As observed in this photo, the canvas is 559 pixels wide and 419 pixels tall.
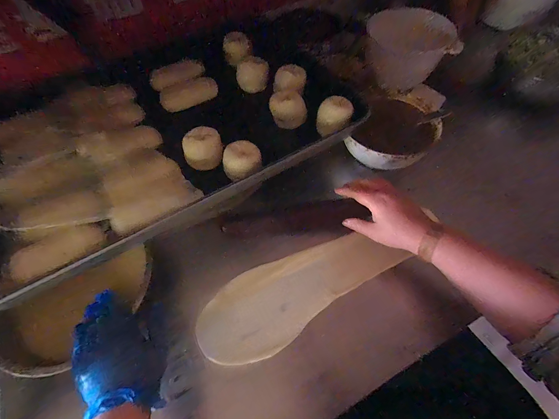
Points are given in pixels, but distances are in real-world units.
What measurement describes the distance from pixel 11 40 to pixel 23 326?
549mm

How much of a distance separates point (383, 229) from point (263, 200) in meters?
0.203

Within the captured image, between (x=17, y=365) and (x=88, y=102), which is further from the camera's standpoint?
(x=88, y=102)

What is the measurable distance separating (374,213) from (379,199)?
2.2 cm

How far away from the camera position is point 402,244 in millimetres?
380

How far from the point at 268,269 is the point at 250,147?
0.691 ft

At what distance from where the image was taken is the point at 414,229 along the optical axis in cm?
36.5

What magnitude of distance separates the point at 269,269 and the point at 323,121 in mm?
267

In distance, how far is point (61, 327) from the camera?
39.4 centimetres

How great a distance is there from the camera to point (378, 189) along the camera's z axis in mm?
400

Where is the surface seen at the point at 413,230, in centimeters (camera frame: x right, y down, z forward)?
(18.1, 2.9, 36.5)

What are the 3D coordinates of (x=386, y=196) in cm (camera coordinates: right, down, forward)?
(15.6, -2.0, 39.3)

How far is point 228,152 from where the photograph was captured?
39.8 centimetres

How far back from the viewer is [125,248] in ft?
1.269

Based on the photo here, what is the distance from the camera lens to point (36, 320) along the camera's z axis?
0.378 meters

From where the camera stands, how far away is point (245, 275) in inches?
18.64

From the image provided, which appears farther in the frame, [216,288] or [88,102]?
[88,102]

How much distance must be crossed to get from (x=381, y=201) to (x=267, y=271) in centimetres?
22.2

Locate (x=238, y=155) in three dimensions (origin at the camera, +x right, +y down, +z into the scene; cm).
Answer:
(-6.1, -8.0, 40.0)

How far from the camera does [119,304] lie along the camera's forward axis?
1.197ft
